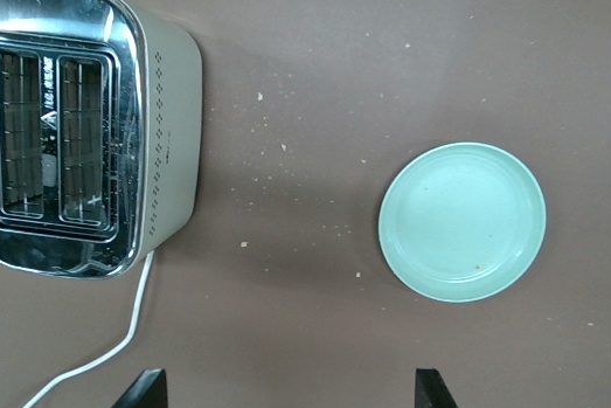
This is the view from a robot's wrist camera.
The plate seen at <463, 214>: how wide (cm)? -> 20.0 centimetres
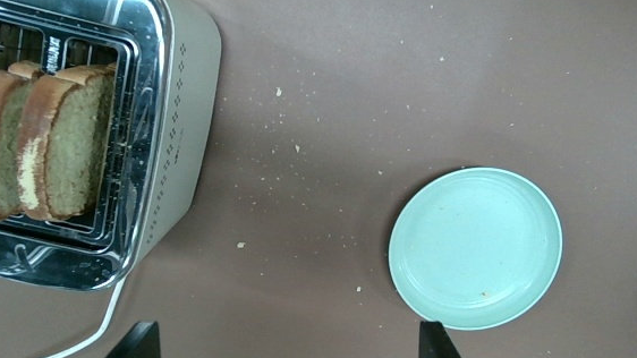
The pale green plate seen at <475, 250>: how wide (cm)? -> 19.9 centimetres
